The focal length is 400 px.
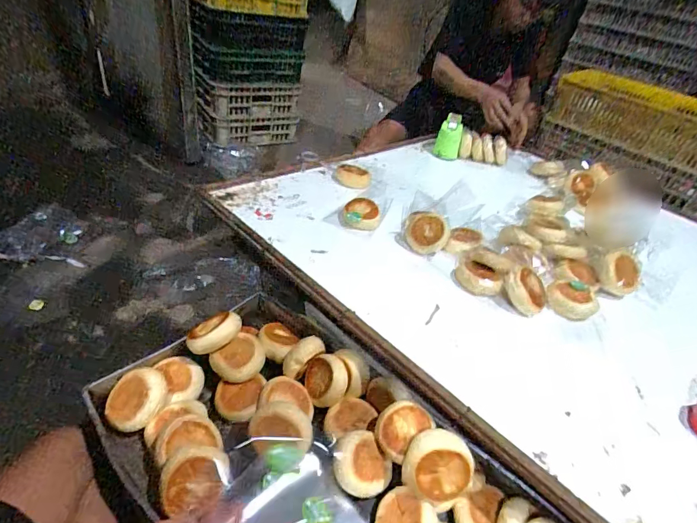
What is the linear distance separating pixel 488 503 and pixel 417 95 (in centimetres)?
143.2

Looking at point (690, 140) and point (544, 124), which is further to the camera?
point (544, 124)

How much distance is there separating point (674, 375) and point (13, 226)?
5.457 feet

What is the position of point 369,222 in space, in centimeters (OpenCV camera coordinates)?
(5.4, -10.0, 102.7)

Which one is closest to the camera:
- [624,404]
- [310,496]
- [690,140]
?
[310,496]

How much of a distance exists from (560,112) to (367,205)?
101.0 centimetres

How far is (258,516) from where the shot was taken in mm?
591

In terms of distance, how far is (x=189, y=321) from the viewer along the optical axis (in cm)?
114.0

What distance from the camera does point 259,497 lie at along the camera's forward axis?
60.5cm

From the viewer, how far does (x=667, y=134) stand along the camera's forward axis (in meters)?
1.40

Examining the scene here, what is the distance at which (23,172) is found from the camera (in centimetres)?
114.7

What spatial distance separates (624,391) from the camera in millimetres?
715

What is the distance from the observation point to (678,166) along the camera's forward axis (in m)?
1.39

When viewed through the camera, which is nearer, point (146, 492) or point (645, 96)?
point (146, 492)

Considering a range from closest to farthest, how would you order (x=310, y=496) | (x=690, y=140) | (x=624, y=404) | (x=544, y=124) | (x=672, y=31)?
1. (x=310, y=496)
2. (x=624, y=404)
3. (x=690, y=140)
4. (x=544, y=124)
5. (x=672, y=31)

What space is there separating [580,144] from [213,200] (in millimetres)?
1378

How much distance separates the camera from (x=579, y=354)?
2.521 feet

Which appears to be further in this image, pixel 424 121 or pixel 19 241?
pixel 424 121

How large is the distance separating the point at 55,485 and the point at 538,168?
5.103 feet

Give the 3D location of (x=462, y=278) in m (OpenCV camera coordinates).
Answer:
(0.247, 0.038, 0.871)

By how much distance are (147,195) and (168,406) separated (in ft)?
2.70

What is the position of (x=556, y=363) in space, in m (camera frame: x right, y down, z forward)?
(0.383, 0.189, 0.744)

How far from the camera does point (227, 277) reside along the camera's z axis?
1232 mm
